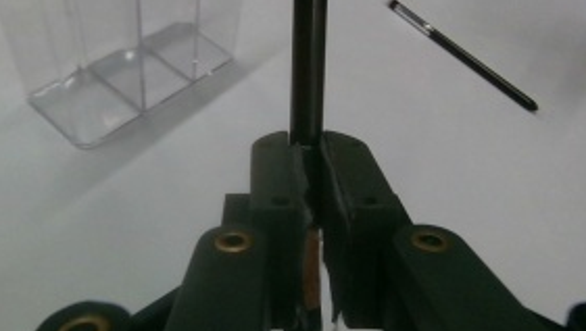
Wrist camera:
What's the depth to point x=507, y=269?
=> Its depth is about 25.4 cm.
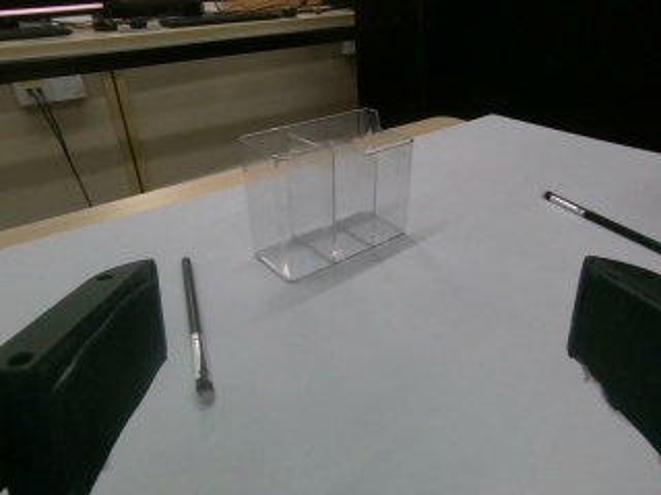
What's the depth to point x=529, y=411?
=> Its depth is about 23.8 cm.
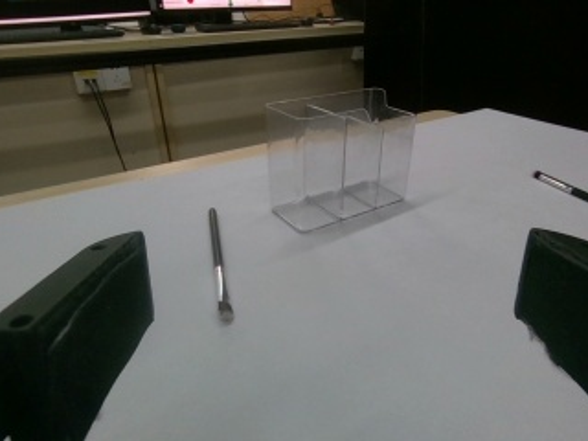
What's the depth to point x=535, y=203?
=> Its depth is about 39.1 cm.
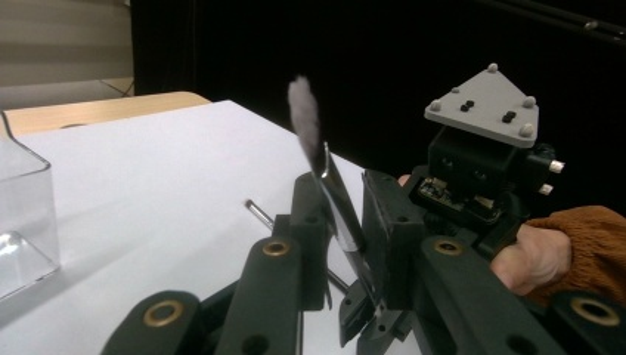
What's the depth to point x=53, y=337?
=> Its depth is about 18.8 cm.
